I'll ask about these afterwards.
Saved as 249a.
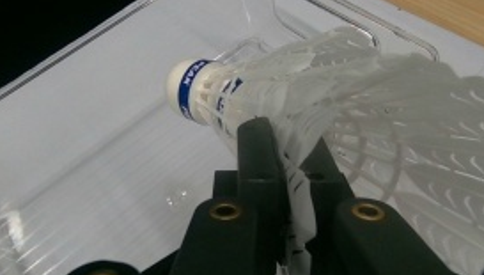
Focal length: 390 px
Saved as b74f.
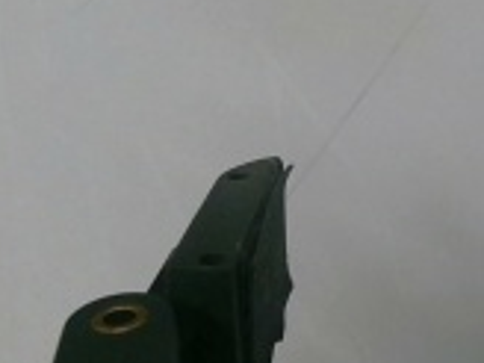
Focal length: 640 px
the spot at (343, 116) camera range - 19.6 cm.
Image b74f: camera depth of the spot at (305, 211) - 18.0 cm.
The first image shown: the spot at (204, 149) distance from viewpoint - 26.0 cm.
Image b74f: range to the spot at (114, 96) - 22.6 cm.
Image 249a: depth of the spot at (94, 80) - 32.1 cm.
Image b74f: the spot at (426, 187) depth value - 17.5 cm.
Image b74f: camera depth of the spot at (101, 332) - 7.1 cm.
